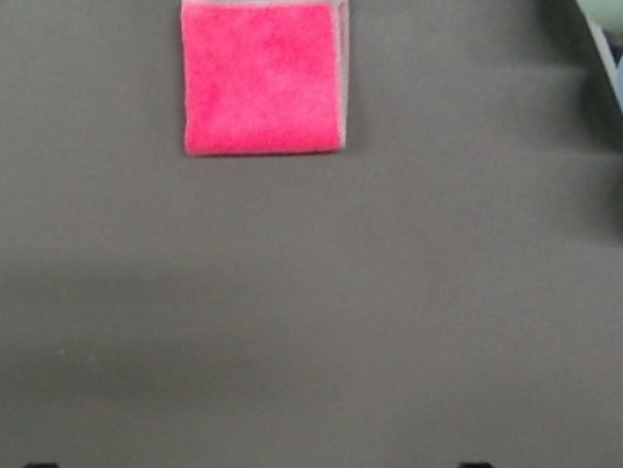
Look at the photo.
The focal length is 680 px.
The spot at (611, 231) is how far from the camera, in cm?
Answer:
Somewhere near 54.5 cm.
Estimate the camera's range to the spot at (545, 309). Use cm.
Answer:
The spot at (545, 309) sits about 55.7 cm away.
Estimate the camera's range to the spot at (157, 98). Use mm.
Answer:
522 mm, roughly.
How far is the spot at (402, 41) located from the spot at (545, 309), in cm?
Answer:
It's about 24.5 cm.
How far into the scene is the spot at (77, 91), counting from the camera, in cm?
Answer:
52.0 cm, roughly.
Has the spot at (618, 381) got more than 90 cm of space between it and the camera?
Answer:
No
